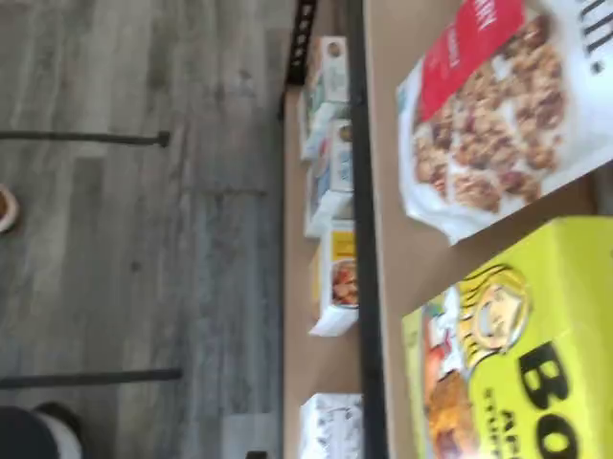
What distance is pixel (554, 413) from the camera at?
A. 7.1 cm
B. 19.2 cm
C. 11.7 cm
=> B
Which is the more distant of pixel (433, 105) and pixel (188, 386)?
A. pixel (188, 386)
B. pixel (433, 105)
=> A
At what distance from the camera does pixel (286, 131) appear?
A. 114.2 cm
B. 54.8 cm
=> A
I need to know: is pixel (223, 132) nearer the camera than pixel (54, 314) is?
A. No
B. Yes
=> A
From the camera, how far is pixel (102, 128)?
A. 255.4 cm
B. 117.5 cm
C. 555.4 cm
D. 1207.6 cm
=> B
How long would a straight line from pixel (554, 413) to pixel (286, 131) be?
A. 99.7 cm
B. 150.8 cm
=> A
